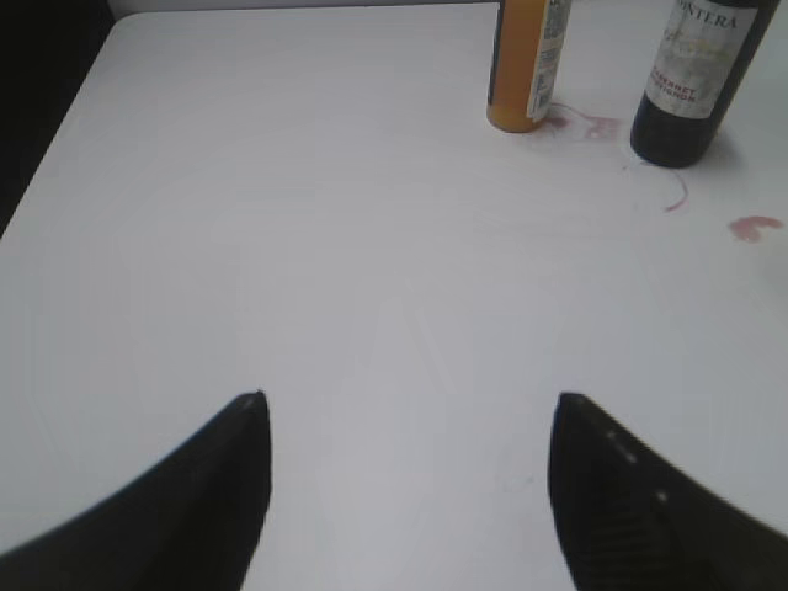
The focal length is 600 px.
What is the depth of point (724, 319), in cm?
38.1
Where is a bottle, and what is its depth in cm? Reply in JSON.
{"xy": [712, 37], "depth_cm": 38.4}
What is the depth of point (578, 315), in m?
0.386
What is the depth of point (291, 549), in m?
0.305
